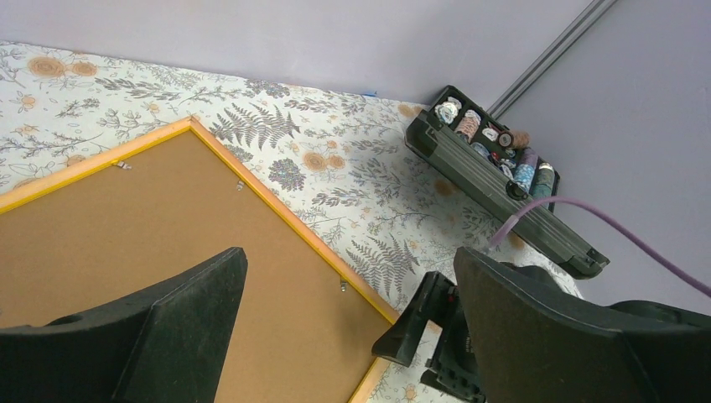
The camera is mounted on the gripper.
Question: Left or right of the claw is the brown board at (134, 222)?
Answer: left

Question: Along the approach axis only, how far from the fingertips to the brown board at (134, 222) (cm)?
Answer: 17.6

